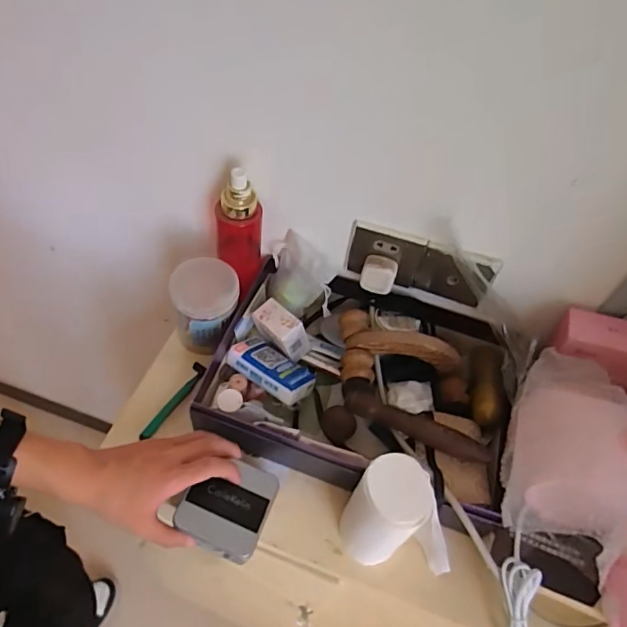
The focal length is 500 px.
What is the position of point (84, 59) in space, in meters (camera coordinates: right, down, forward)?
(-0.377, -0.418, 0.804)

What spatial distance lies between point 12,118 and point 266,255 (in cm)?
66.6

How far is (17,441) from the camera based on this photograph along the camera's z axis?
434 mm

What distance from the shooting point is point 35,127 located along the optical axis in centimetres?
97.0

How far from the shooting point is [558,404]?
1.664ft

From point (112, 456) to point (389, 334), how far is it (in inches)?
12.81

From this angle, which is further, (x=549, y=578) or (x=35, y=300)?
(x=35, y=300)

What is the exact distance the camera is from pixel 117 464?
46.9 centimetres

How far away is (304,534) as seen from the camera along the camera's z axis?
54.4 cm

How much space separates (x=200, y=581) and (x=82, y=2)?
1.255 meters

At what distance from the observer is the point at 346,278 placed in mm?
671

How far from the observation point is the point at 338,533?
1.777ft

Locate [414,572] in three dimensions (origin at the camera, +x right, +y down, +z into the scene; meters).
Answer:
(0.106, 0.276, 0.543)

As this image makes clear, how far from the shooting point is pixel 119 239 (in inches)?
44.31

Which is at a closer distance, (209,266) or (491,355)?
(209,266)

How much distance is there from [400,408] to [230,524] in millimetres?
226

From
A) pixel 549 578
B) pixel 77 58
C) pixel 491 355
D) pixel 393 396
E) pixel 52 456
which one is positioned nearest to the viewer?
pixel 52 456

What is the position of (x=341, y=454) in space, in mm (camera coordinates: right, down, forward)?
(29, 147, 528)

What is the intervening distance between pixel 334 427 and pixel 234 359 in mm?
144

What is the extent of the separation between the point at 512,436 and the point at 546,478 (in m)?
0.054

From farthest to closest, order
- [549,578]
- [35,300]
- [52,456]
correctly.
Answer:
[35,300], [549,578], [52,456]

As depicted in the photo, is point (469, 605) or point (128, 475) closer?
point (128, 475)

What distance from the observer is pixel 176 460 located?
0.485 meters
